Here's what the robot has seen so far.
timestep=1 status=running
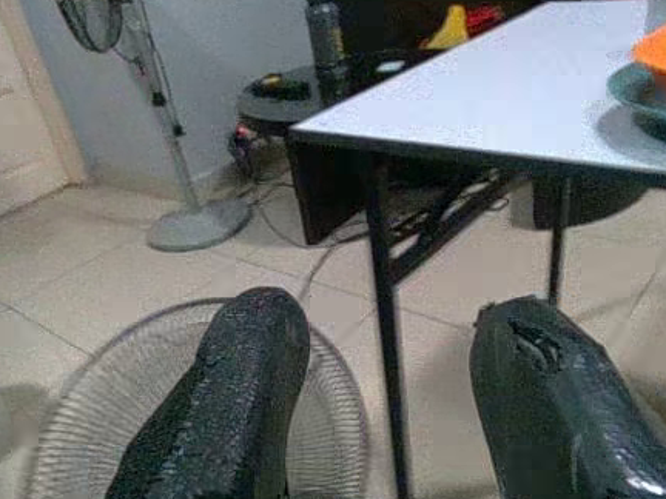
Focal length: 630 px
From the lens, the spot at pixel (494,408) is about 0.090 m away.
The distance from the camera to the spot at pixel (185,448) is 0.062 m.
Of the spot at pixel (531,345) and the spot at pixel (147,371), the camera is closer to the spot at pixel (531,345).
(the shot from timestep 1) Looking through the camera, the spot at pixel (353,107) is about 0.769 m away.
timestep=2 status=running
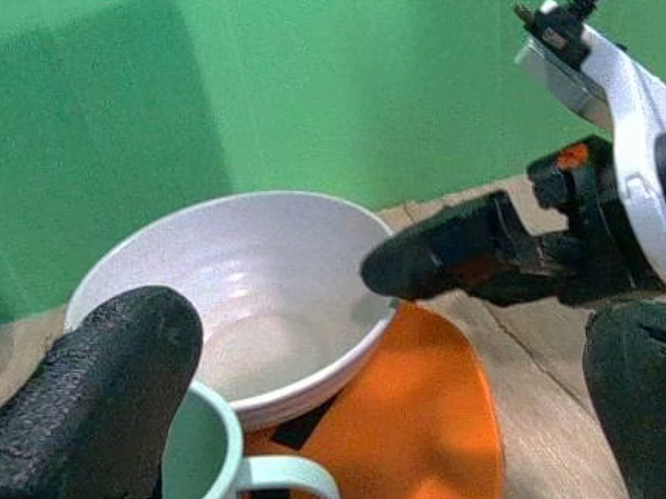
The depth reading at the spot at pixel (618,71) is 0.214 m.
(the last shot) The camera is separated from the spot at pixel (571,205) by 0.204 m.
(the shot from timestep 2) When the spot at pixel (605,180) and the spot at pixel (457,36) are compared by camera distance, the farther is the spot at pixel (457,36).
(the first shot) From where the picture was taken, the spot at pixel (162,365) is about 0.751 m away.
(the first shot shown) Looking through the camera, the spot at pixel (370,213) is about 0.765 m away.
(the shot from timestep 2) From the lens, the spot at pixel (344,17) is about 0.395 m away.
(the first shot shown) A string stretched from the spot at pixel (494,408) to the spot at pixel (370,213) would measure 0.679 m.
